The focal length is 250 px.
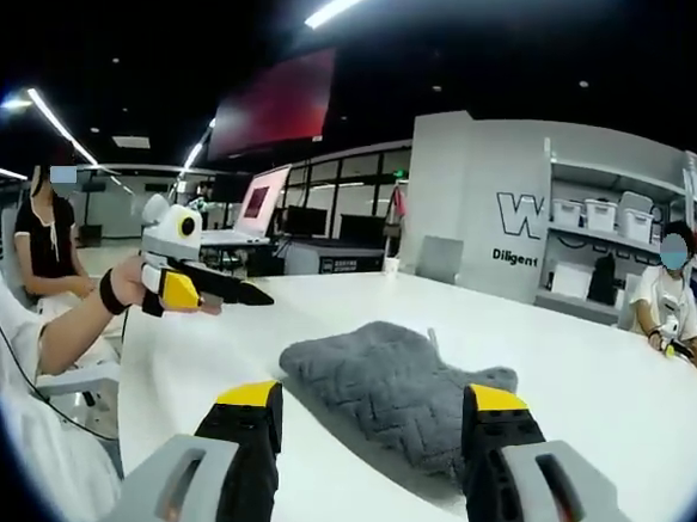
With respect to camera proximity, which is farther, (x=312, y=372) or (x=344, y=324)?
(x=344, y=324)

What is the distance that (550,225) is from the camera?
4.980 feet

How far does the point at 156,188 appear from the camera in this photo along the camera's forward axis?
16.146 feet

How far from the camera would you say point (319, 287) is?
2.579 ft

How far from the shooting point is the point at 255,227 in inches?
31.02

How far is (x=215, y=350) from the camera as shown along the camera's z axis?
1.048ft

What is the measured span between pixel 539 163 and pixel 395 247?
6.610 feet

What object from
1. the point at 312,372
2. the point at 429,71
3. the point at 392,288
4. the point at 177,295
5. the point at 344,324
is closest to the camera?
the point at 177,295

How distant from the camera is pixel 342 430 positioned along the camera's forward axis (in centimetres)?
20.4

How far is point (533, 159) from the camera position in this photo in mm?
2017

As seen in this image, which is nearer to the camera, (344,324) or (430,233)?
(344,324)

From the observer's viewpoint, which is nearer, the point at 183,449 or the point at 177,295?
the point at 183,449

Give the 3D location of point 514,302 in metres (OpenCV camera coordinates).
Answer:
(0.669, 0.165, 0.855)

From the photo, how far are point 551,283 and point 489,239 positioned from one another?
2.986 feet

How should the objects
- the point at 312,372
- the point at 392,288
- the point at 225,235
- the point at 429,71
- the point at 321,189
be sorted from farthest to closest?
the point at 321,189
the point at 429,71
the point at 392,288
the point at 225,235
the point at 312,372

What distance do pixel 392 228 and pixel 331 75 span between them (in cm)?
222.8

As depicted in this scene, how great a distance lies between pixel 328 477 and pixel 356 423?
5.6cm

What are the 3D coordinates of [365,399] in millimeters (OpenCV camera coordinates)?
(13, 120, 195)

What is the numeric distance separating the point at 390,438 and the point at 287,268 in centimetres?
275.2

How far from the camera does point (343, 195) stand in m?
4.75

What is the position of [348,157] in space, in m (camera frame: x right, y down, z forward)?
(-0.020, -2.034, 4.657)

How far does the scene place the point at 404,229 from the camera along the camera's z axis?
2.93m

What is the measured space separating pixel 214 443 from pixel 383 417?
161mm
